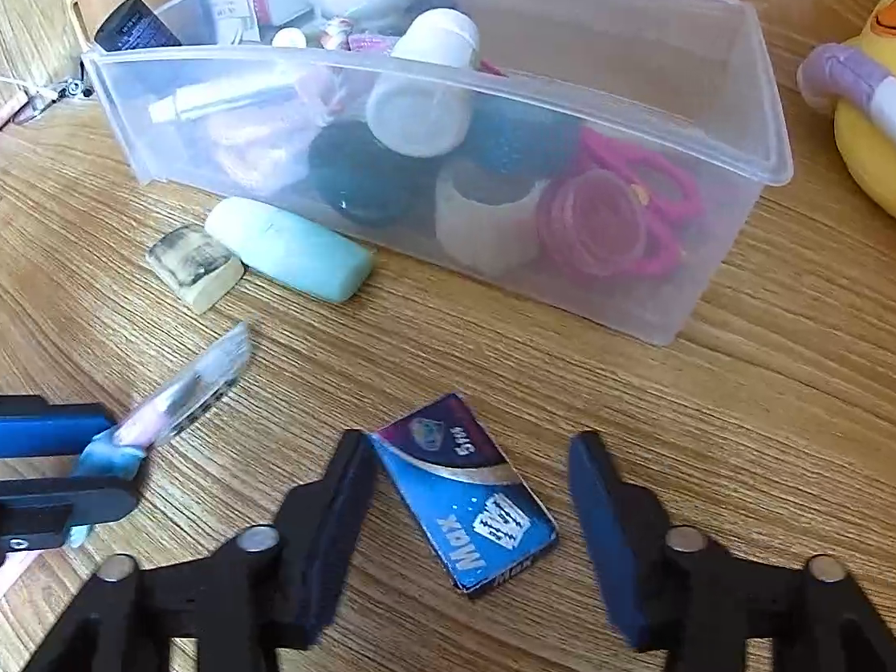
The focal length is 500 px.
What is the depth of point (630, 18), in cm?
19.8
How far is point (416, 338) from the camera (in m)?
0.150
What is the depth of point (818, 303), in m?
0.157
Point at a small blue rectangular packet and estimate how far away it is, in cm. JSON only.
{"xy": [470, 497], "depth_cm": 11.3}
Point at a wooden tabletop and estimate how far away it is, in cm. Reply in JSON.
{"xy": [839, 433], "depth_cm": 12.5}
